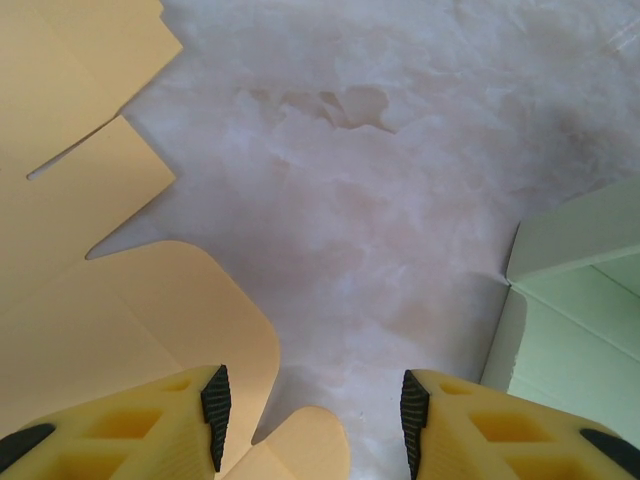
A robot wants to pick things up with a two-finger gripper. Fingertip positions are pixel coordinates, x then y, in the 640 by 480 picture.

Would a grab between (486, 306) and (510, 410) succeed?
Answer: No

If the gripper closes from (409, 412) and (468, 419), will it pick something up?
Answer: No

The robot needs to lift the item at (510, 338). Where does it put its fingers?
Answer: [[488, 324], [521, 358]]

